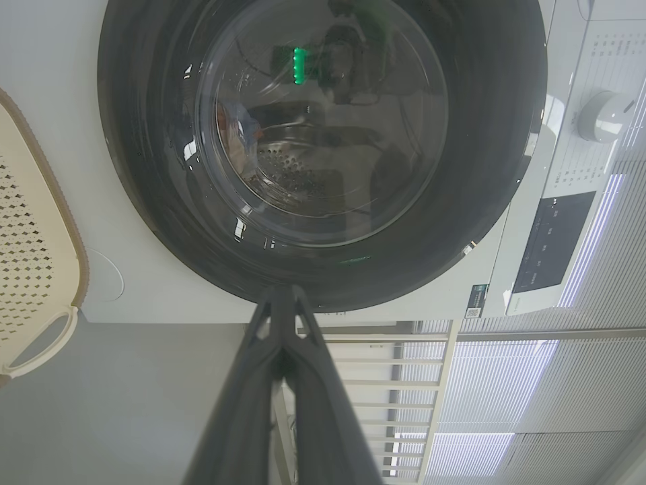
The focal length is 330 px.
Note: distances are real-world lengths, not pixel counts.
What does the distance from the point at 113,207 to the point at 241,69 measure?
264mm

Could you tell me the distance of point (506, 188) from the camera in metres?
0.390

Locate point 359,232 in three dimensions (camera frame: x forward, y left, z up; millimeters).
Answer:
(454, -49, 12)

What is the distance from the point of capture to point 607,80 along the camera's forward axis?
0.381m

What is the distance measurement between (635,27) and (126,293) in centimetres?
75.1

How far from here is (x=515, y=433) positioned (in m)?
0.910

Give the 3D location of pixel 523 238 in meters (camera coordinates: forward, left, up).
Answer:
(0.468, -0.273, 0.005)

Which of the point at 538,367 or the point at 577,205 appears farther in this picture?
the point at 538,367

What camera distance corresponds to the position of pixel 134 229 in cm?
46.4

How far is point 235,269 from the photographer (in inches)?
17.94

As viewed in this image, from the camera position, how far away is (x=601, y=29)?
35.9 centimetres

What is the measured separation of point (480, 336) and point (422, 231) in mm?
449

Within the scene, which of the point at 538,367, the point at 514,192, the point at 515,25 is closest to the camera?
the point at 515,25

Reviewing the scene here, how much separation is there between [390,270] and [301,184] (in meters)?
0.166

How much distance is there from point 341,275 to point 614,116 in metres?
0.359

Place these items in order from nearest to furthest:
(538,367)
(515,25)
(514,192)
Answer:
(515,25) → (514,192) → (538,367)

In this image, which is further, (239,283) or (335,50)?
(239,283)

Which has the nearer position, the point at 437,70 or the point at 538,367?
the point at 437,70

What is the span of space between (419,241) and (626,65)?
0.952ft

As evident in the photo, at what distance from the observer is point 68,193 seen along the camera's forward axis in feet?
1.428

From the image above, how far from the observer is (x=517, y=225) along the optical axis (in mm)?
458

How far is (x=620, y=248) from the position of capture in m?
0.645

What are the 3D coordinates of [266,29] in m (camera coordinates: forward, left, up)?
(0.357, 0.061, 0.229)
